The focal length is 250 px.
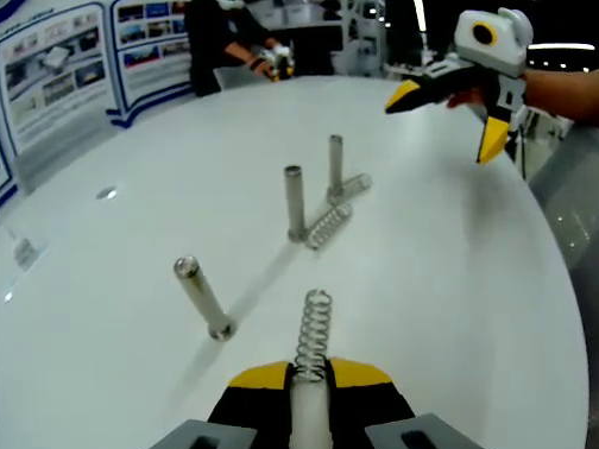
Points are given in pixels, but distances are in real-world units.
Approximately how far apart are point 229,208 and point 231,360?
0.150 metres

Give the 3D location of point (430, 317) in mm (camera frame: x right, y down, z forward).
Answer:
(81, 56, 132)

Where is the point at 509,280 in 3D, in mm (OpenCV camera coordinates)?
(164, 40, 143)

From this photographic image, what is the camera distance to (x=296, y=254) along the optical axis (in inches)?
7.21

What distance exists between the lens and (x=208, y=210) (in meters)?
0.237

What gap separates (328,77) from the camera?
1302 mm

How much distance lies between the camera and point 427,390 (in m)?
0.097

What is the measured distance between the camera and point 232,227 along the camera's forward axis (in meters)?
0.214

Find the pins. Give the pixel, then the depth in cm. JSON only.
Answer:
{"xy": [203, 297], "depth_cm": 10.6}

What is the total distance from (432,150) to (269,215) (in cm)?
28.1

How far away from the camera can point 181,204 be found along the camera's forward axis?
25.2 centimetres

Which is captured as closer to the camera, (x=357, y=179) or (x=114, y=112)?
(x=357, y=179)

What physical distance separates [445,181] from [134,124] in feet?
7.497

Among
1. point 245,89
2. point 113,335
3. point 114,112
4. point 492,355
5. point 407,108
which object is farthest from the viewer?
point 114,112

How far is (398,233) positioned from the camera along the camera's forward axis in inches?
7.64

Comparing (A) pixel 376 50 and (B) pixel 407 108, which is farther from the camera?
(A) pixel 376 50

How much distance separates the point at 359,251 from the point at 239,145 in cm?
28.5

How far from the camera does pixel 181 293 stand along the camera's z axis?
0.158m
